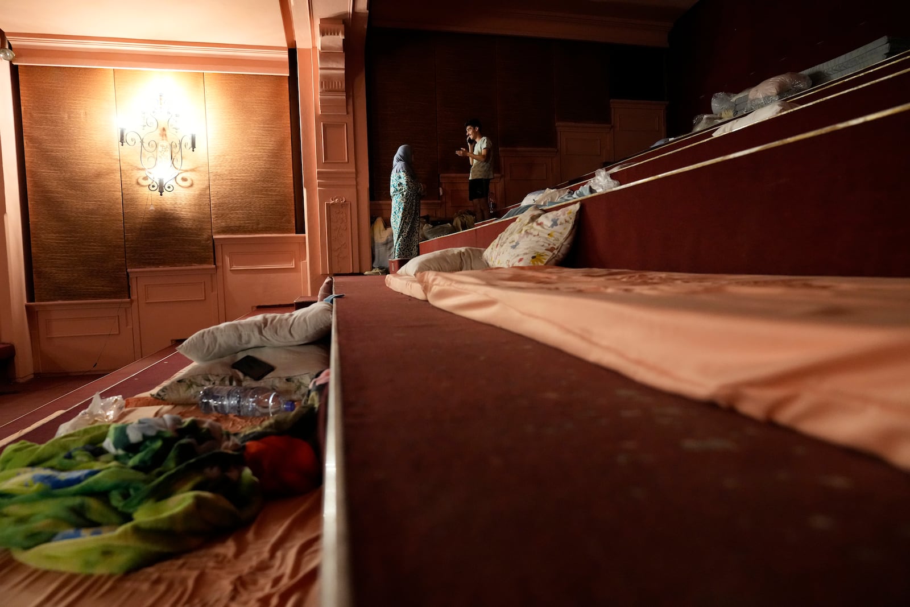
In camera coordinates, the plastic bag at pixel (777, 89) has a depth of 353 cm.
